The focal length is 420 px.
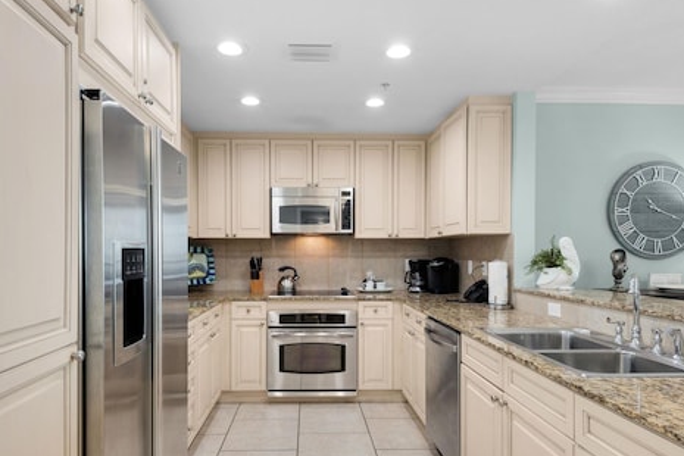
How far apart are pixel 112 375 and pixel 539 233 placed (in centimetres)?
314

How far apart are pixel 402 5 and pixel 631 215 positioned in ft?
8.60

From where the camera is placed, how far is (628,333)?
6.48ft

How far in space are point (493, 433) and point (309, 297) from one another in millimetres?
1998

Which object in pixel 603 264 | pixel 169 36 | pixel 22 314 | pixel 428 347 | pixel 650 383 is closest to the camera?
pixel 22 314

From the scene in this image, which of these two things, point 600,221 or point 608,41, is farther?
point 600,221

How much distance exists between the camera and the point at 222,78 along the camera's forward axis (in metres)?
2.75

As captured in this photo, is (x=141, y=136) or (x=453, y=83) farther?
(x=453, y=83)

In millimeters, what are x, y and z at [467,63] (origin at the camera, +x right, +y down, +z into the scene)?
(742, -976, 2637)

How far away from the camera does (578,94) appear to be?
3.32 metres

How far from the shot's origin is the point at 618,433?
3.62ft

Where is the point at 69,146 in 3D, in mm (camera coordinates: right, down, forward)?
(-746, -221, 1117)

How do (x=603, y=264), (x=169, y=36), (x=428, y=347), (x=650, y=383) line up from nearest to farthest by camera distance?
(x=650, y=383), (x=169, y=36), (x=428, y=347), (x=603, y=264)

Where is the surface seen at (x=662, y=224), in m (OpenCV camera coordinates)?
(2.52, -0.01, 3.46)

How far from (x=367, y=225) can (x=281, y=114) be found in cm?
131

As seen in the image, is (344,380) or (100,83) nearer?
(100,83)

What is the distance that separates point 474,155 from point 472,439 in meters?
1.95

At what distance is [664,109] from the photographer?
351 centimetres

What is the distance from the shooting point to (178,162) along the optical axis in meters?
1.88

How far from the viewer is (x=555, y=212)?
3.41m

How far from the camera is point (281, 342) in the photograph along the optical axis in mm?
3525

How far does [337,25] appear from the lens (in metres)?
2.18

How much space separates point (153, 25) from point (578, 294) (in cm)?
267
